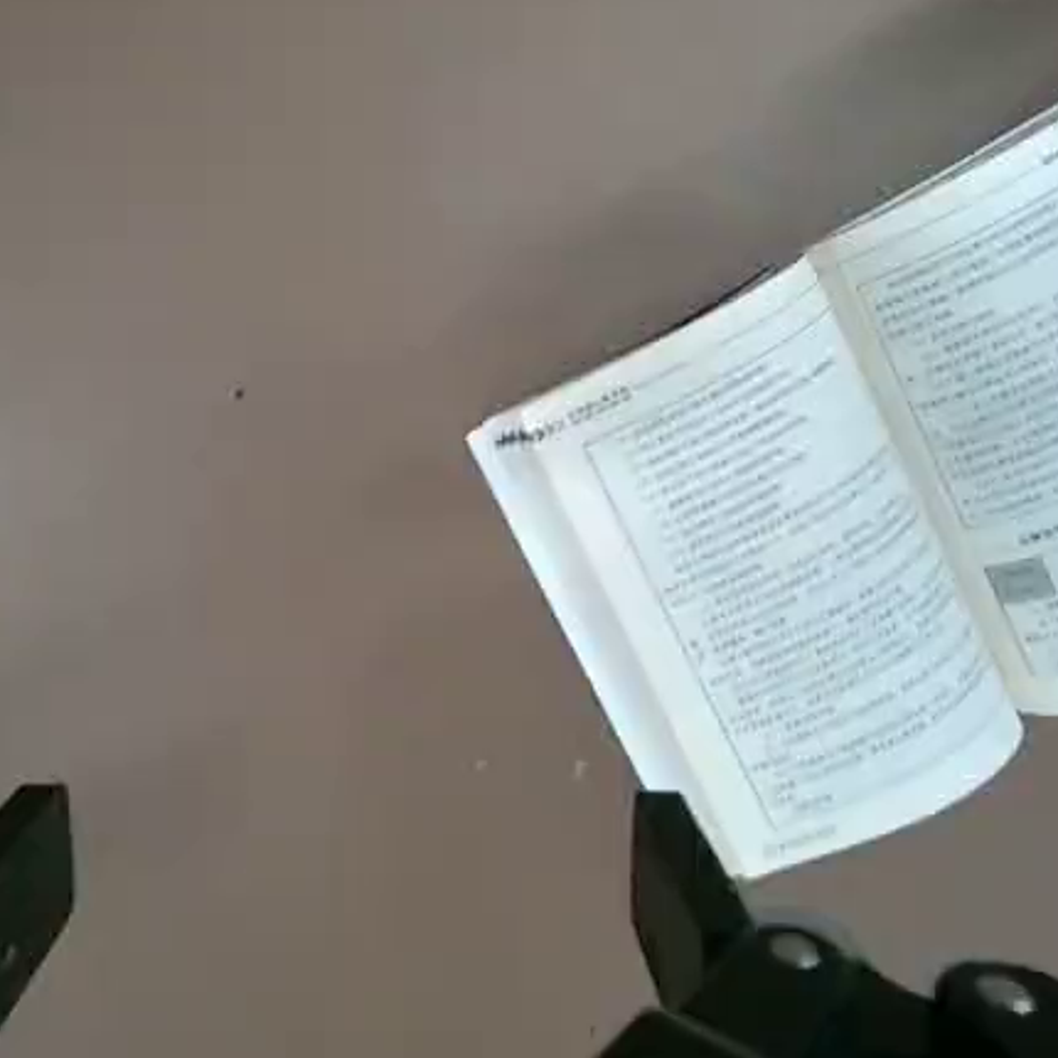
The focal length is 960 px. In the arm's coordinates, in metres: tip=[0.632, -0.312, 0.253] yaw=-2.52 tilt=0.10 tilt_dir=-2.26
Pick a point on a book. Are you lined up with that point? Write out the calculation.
Book: pixel (850, 527)
Going straight down, the gripper lands at: (338, 552)
Gap right in the picture ≈ 0.209 m
Gap up in the picture ≈ 0.013 m
Picture right, in the arm's axes = (cos(yaw), sin(yaw)) = (cos(-2.52), sin(-2.52)) = (-0.813, -0.582)
Picture up, in the arm's axes = (-sin(yaw), cos(yaw)) = (0.582, -0.813)
Move = gap right * picture right + gap up * picture up = 0.209 * (-0.813, -0.582) + 0.013 * (0.582, -0.813) = (-0.162, -0.132) m
Goal = tip + move = (0.632, -0.312) + (-0.162, -0.132) = (0.470, -0.444) m
Length of the move = sqrt((-0.162)^2 + (-0.132)^2) = 0.209 m
Lined up (within 0.02 m)? 0.209 >= 0.02, so no
